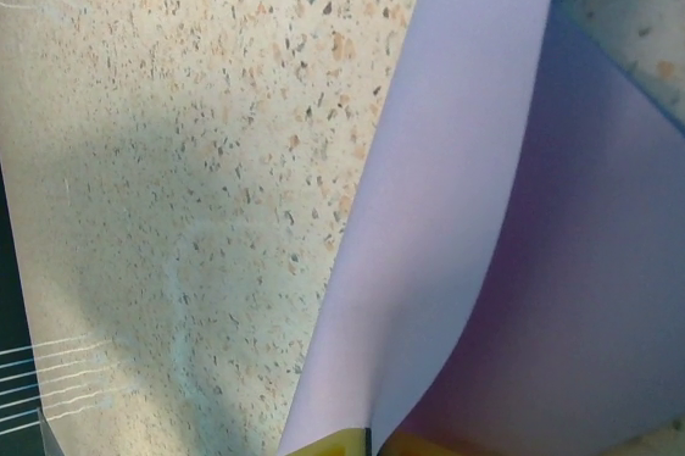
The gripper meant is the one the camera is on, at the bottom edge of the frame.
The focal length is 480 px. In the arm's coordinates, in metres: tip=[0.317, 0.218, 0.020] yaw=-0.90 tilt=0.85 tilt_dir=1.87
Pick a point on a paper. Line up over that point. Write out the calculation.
Paper: at (611, 327)
Going straight down, the gripper lands at: (419, 432)
Error right in the picture ≈ 0.039 m
Error up in the picture ≈ 0.032 m
Picture right, in the arm's axes = (cos(yaw), sin(yaw)) = (cos(-0.90), sin(-0.90)) = (0.622, -0.783)
Picture up, in the arm's axes = (-sin(yaw), cos(yaw)) = (0.783, 0.622)
Move = error right · picture right + error up · picture up = 0.039 · (0.622, -0.783) + 0.032 · (0.783, 0.622) = (0.049, -0.011) m
Target = tip + move = (0.317, 0.218) + (0.049, -0.011) = (0.366, 0.207) m
Distance to move = √(0.049² + (-0.011)²) = 0.050 m
Lined up already (within 0.02 m)? 0.050 ≥ 0.02, so no
